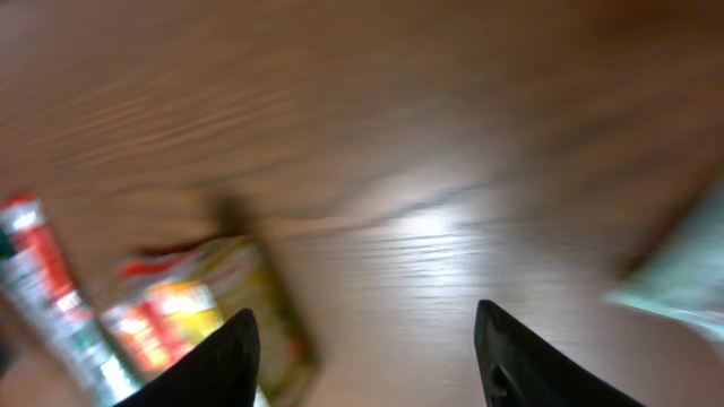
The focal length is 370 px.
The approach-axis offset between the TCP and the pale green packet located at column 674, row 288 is 0.057 m.
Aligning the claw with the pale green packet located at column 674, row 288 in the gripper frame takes 0.137 m right and 0.029 m down.
